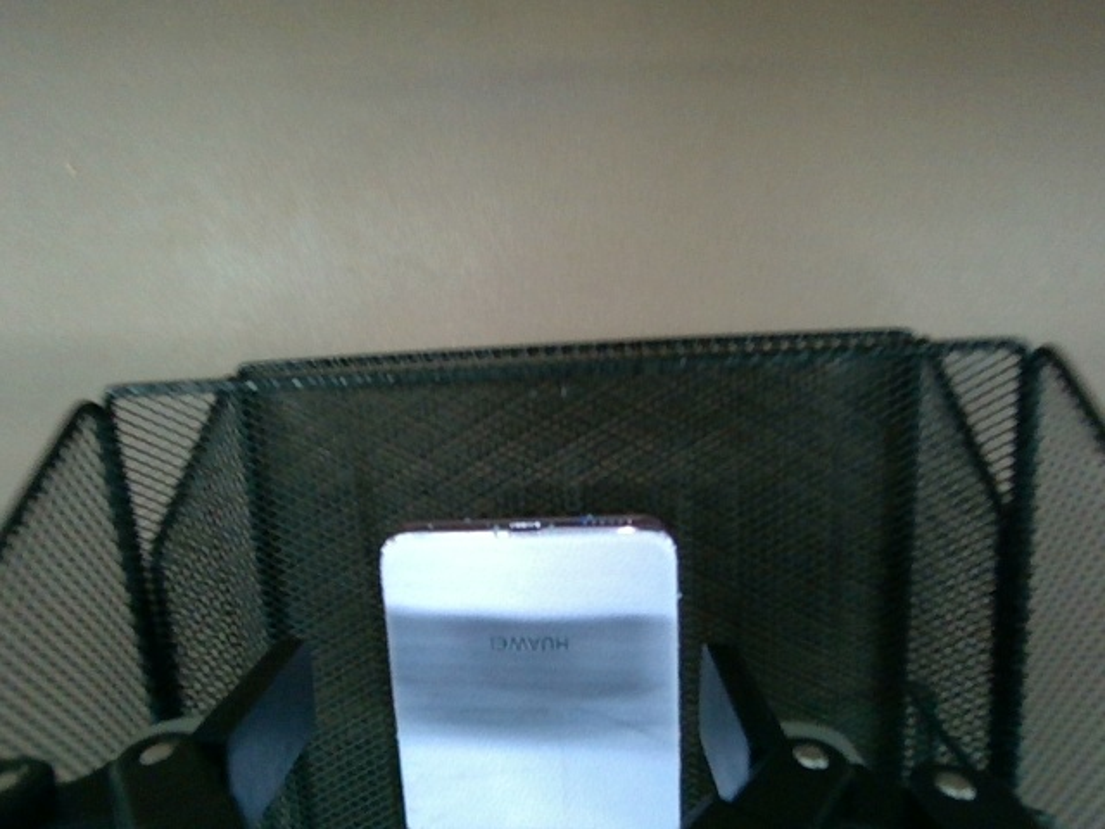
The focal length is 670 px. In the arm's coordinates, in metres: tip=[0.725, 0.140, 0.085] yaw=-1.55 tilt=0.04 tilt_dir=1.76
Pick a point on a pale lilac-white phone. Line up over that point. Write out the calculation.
Pale lilac-white phone: pixel (527, 691)
Spot straight below the gripper: (513, 656)
Error right in the picture ≈ 0.003 m
Error up in the picture ≈ -0.010 m
Picture right, in the arm's axes = (cos(yaw), sin(yaw)) = (cos(-1.55), sin(-1.55)) = (0.021, -1.000)
Picture up, in the arm's axes = (-sin(yaw), cos(yaw)) = (1.000, 0.021)
Move = error right × picture right + error up × picture up = 0.003 × (0.021, -1.000) + (-0.010) × (1.000, 0.021) = (-0.010, -0.003) m
Goal = tip + move = (0.725, 0.140) + (-0.010, -0.003) = (0.715, 0.137) m
Distance to move = √((-0.010)² + (-0.003)²) = 0.010 m
Lined up to begin with (within 0.02 m)? 0.010 < 0.02, so yes
